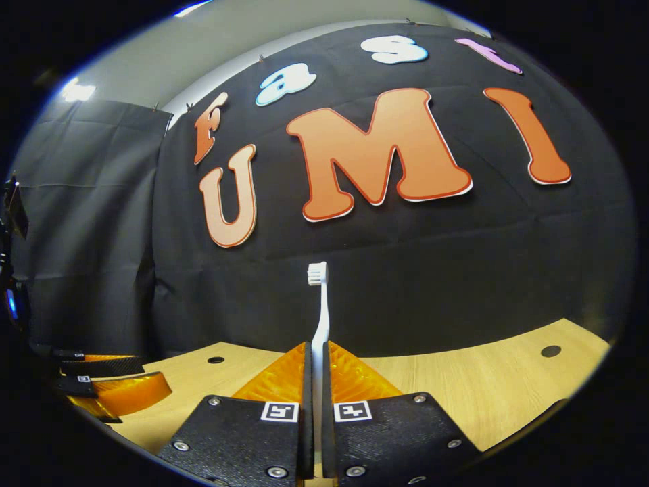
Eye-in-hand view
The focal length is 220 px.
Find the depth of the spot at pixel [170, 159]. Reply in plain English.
The spot at pixel [170, 159] is at a depth of 760 millimeters.
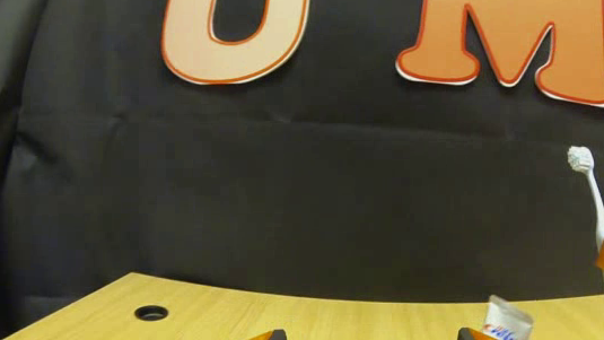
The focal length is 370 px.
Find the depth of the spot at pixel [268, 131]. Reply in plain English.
The spot at pixel [268, 131] is at a depth of 583 millimeters.
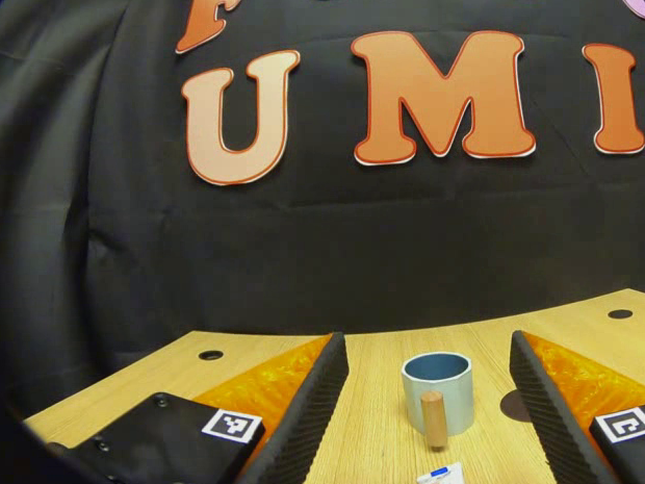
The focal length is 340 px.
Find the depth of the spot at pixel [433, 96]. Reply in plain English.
The spot at pixel [433, 96] is at a depth of 594 millimeters.
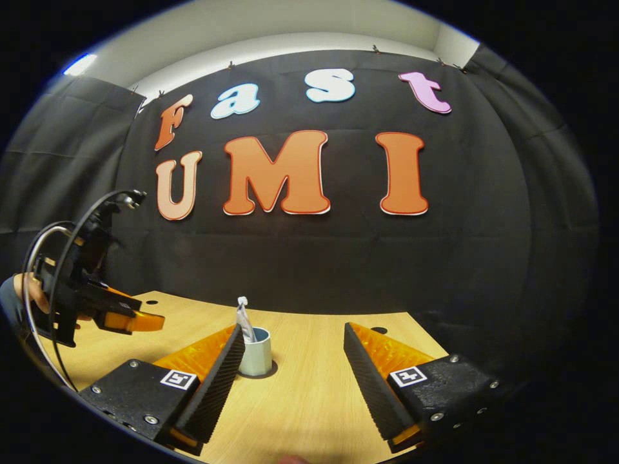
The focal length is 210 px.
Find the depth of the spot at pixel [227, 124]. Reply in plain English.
The spot at pixel [227, 124] is at a depth of 669 millimeters.
